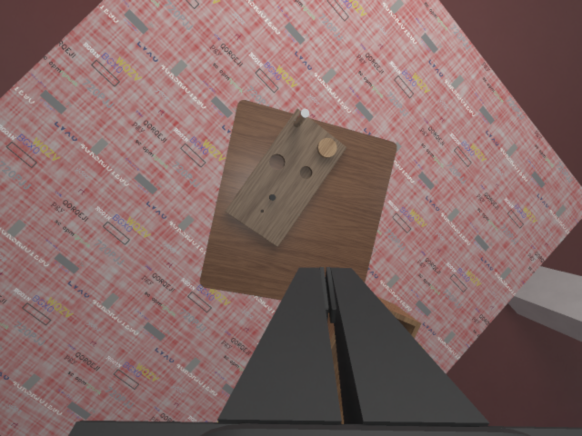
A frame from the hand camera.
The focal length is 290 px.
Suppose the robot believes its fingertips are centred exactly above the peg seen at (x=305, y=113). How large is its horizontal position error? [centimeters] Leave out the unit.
14.3
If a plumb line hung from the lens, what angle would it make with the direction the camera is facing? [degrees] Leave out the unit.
11
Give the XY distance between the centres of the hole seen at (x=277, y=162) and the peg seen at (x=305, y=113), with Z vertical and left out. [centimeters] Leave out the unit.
6.5
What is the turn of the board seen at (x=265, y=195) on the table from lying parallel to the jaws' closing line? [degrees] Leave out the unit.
55
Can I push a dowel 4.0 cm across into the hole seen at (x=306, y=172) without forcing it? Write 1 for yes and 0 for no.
0
